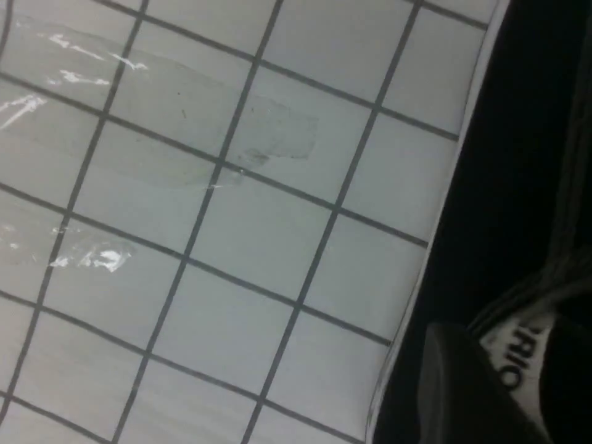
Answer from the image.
- I'd like to know the distance between the surface at (211,261) and the surface at (65,362). I need it in centimetres. Reply in plain English.
- The distance from the surface at (211,261) to the surface at (65,362) is 7.3cm.
- Depth estimate for the surface at (211,261), please. I need it in centimetres. Reply in plain English.
- In this image, the depth of the surface at (211,261) is roughly 21.7cm.
- What's the range from the camera to the surface at (312,134) in centimetres? Reply in plain English.
- The depth at the surface at (312,134) is 21.1cm.
